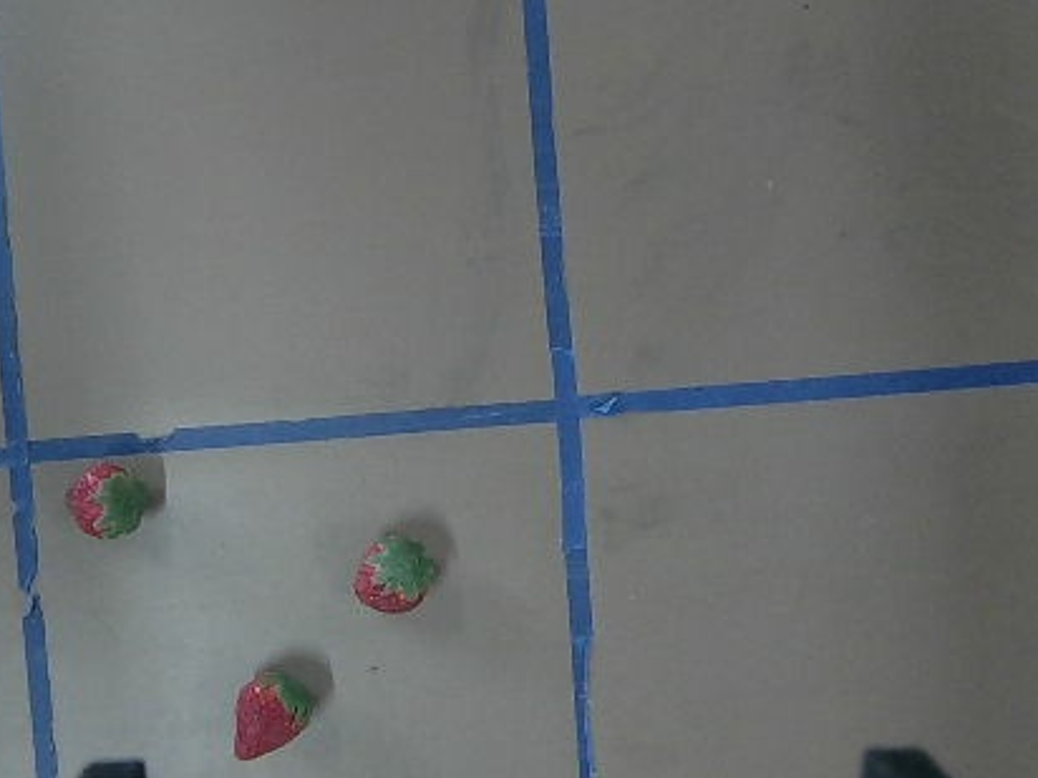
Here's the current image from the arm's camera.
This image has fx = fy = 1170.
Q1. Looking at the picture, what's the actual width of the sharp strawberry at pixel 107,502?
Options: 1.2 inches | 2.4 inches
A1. 1.2 inches

